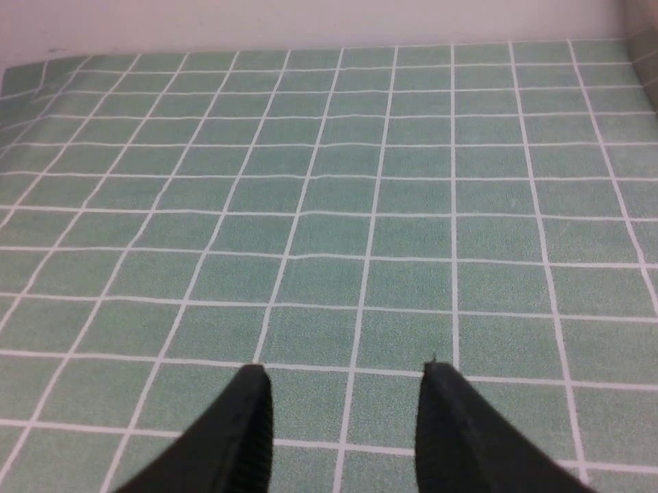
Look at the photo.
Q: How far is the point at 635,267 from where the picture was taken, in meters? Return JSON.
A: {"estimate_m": 0.318}
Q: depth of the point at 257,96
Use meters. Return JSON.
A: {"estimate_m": 0.492}
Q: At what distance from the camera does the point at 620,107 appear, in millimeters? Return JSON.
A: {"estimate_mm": 437}
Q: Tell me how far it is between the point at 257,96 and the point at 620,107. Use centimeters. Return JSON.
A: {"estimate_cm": 26.8}
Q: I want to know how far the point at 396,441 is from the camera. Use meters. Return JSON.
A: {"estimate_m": 0.253}
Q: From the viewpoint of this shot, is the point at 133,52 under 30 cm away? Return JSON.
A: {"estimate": false}
